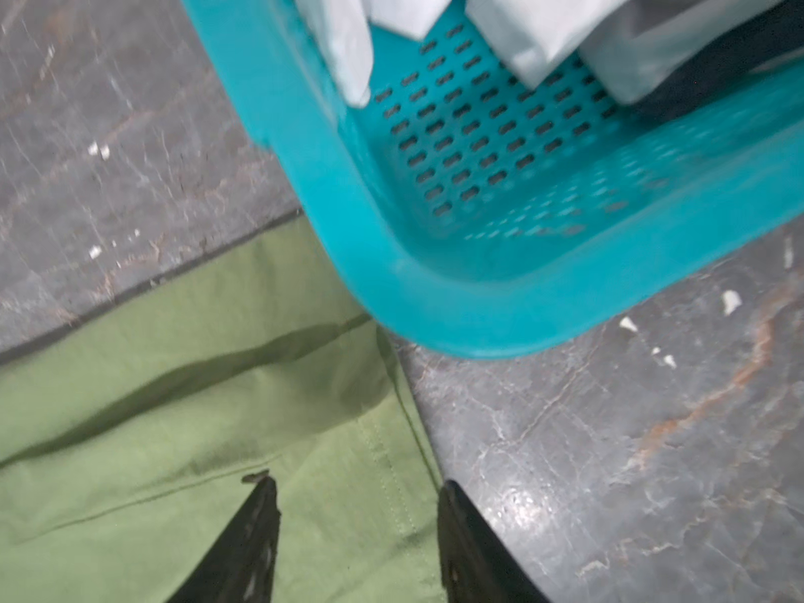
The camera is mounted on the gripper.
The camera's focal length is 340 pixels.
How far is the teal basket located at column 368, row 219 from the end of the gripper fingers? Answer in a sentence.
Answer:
The straight-line distance between the gripper tips and the teal basket located at column 368, row 219 is 70 mm.
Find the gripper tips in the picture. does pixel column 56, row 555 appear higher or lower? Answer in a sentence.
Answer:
Pixel column 56, row 555 is lower in the picture.
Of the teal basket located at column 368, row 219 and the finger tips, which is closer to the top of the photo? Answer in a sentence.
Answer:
The teal basket located at column 368, row 219 is closer to the top edge than the finger tips.
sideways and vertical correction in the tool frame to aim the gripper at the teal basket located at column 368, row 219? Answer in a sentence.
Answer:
The alignment correction needed for the teal basket located at column 368, row 219 in the gripper's frame is 2 mm right and 70 mm up.
